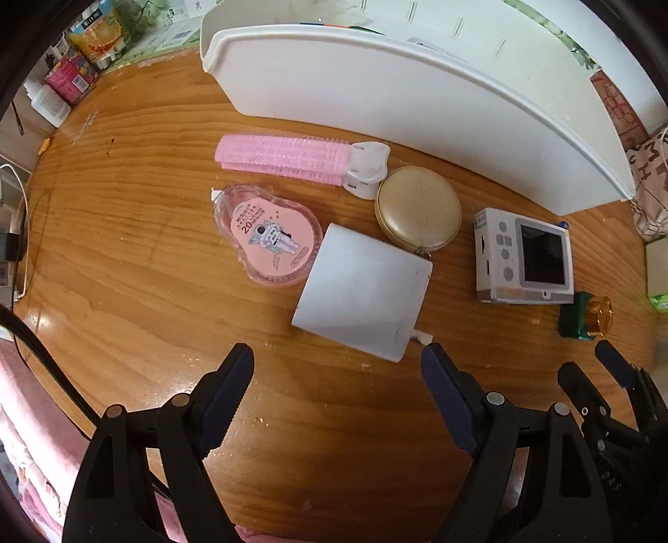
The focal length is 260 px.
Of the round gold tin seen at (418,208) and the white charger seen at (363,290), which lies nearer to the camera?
white charger
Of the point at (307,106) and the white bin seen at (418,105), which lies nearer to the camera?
white bin seen at (418,105)
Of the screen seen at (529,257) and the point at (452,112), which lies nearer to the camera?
point at (452,112)
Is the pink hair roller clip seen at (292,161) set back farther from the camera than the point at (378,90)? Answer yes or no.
Yes
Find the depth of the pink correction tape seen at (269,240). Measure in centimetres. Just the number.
13
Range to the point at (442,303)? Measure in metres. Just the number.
0.15
